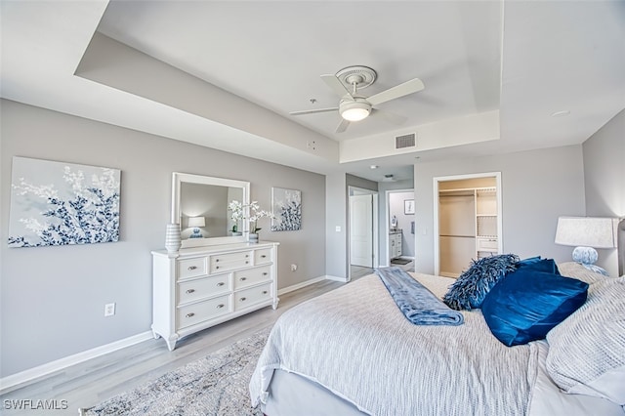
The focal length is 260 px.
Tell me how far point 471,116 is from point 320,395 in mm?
3513

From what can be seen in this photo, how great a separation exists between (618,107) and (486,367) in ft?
8.99

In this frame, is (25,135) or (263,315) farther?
(263,315)

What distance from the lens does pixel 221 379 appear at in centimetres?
218

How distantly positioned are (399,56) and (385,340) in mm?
2117

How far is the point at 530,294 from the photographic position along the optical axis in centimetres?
135

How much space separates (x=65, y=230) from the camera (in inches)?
94.1

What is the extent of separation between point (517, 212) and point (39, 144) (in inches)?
219

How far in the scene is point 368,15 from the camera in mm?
1740

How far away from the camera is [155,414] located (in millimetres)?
1800

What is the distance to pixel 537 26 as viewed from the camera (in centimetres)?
138

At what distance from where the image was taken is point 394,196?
344 inches

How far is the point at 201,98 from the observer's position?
8.39 feet

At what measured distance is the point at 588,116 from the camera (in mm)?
2516

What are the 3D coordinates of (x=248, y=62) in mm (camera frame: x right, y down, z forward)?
(-547, -1249, 2264)

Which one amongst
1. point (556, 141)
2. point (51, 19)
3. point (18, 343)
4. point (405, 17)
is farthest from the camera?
point (556, 141)

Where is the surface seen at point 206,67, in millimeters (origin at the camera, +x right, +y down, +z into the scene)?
(-945, -1250, 2359)

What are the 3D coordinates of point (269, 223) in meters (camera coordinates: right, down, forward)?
(-0.73, 0.26, 4.47)

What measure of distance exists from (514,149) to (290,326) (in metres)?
3.92

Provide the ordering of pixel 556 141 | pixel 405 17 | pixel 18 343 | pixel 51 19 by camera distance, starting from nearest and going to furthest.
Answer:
pixel 51 19 → pixel 405 17 → pixel 18 343 → pixel 556 141

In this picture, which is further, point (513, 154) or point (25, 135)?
point (513, 154)

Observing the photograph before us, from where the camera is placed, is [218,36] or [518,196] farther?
[518,196]

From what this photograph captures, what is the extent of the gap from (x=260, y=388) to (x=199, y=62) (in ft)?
8.38
